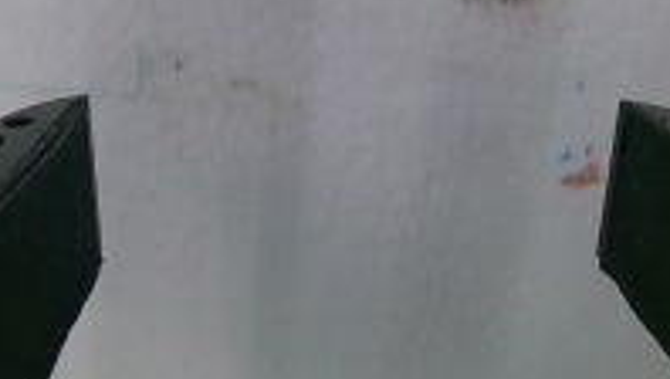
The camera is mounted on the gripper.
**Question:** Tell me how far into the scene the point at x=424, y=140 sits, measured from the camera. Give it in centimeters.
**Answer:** 16.9

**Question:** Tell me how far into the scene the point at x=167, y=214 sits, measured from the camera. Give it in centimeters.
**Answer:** 18.2

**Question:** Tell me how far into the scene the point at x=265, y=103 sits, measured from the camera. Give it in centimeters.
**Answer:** 16.8

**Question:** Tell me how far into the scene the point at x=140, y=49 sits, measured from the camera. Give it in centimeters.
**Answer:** 16.6

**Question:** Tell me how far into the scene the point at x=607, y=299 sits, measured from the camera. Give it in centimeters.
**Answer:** 18.2

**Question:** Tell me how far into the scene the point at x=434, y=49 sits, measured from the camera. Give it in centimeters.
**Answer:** 16.0

